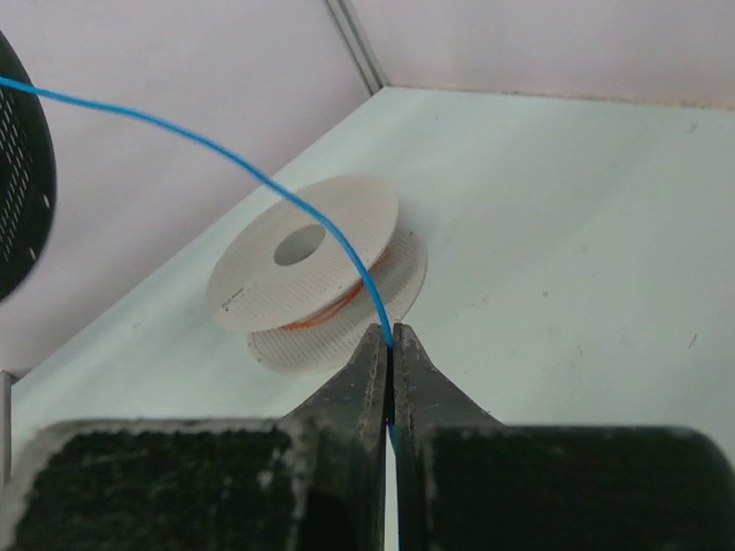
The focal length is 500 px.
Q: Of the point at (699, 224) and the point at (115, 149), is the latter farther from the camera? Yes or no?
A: Yes
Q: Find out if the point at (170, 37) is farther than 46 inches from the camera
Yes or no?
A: No
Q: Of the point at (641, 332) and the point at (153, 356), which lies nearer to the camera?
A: The point at (641, 332)
